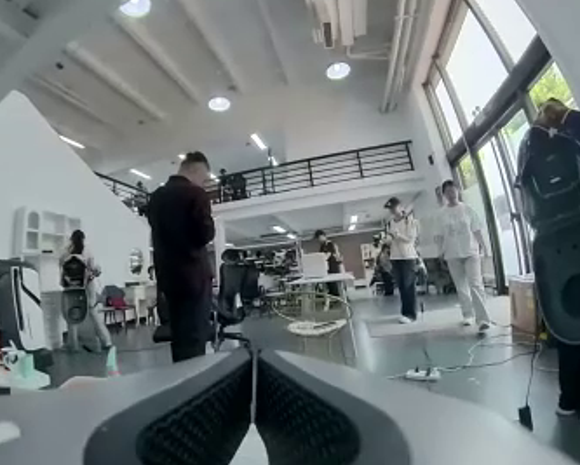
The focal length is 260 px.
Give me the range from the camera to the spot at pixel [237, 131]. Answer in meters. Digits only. 7.00
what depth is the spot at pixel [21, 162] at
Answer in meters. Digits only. 2.42
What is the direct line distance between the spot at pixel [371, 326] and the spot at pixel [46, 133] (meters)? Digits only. 5.46
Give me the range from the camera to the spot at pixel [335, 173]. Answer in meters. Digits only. 6.33
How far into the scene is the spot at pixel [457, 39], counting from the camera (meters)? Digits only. 3.41
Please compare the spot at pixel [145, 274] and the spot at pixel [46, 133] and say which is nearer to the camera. spot at pixel [46, 133]
